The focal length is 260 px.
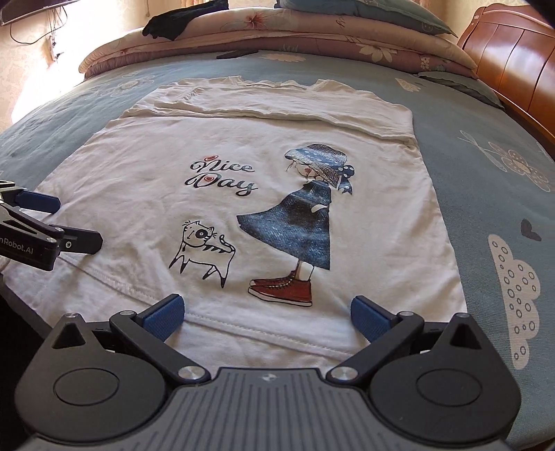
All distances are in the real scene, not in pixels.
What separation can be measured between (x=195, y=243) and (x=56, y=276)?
5.06 inches

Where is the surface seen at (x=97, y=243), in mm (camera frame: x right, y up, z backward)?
(-136, -4, -173)

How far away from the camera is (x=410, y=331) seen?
0.239 feet

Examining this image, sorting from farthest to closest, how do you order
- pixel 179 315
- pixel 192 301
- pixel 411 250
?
pixel 411 250 → pixel 192 301 → pixel 179 315

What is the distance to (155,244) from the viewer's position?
0.179 m

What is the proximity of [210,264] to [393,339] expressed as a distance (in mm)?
128

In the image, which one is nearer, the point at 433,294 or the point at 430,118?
the point at 433,294

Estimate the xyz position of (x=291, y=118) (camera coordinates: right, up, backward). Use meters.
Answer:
(0.030, 0.160, -0.318)

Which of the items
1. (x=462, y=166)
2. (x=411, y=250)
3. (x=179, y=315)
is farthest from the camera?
(x=462, y=166)

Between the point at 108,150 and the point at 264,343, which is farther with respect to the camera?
the point at 108,150

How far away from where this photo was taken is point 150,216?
0.197 m

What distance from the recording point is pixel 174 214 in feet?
0.645

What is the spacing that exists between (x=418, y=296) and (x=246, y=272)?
11.6cm

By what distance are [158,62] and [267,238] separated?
1027mm

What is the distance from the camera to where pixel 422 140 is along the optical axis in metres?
0.298

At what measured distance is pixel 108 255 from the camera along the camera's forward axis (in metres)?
0.173

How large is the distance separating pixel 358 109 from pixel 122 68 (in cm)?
112.5

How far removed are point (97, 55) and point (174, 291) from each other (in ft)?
4.866

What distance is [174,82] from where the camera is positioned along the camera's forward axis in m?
0.492

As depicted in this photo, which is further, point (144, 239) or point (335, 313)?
point (144, 239)

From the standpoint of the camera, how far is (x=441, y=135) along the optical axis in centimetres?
32.4

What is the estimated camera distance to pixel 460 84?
0.651m

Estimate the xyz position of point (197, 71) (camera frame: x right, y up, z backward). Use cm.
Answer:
(-18.4, 42.9, -54.6)
